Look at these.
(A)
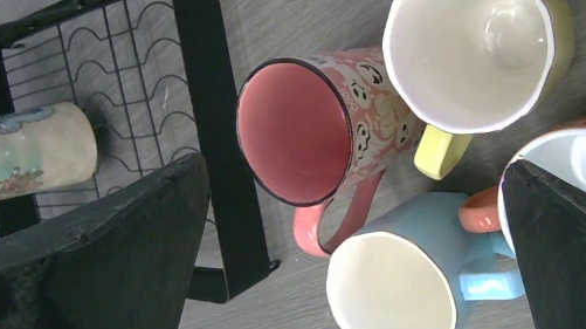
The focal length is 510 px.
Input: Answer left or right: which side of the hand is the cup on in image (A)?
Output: right
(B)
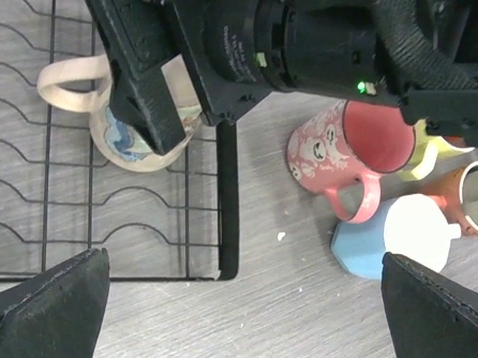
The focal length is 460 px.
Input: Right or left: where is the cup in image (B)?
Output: right
